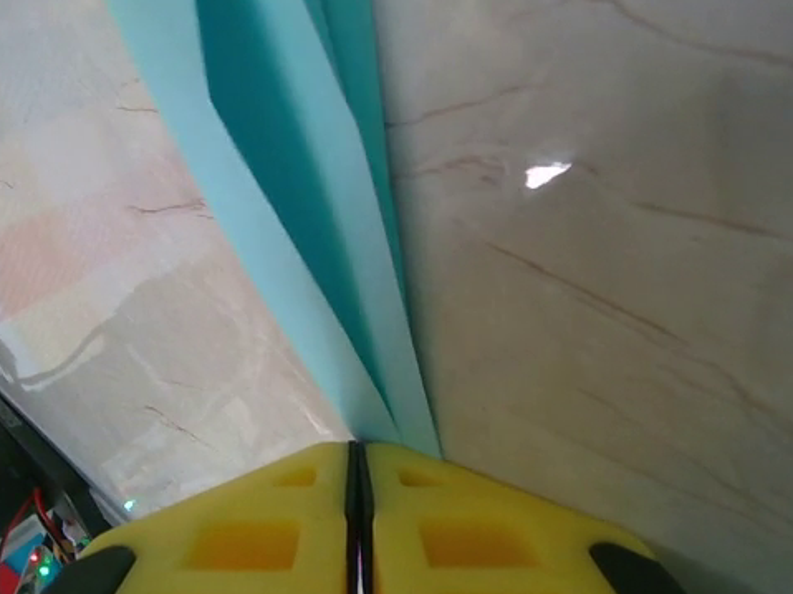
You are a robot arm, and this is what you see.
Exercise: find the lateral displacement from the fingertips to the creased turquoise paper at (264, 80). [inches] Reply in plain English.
With respect to the gripper tips, the lateral displacement of the creased turquoise paper at (264, 80) is 0.4 in to the left.
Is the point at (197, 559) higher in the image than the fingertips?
No.
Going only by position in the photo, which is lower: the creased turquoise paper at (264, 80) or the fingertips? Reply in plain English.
The fingertips are lower in the photo.
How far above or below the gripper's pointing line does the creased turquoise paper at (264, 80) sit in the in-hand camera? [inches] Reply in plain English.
For the arm to point straight at the creased turquoise paper at (264, 80), its up/down shift in the gripper's own frame is 2.2 in up.
